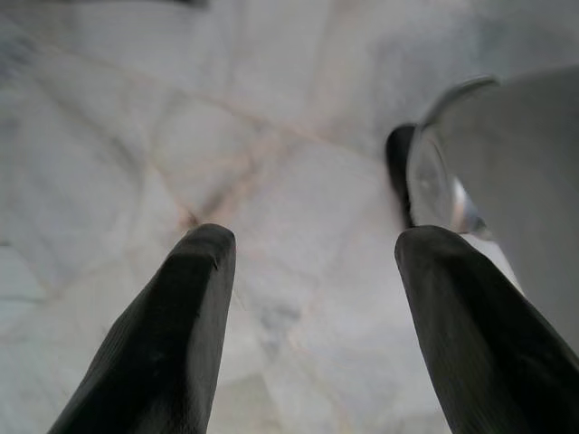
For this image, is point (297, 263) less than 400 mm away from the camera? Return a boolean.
False
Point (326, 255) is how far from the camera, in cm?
I'd estimate 62.5 cm.
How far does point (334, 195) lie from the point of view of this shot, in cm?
I'd estimate 60.9 cm.
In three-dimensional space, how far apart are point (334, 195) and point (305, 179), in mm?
Just about 55 mm.
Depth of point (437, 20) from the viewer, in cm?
About 54.1 cm.
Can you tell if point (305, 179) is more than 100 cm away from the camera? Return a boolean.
False
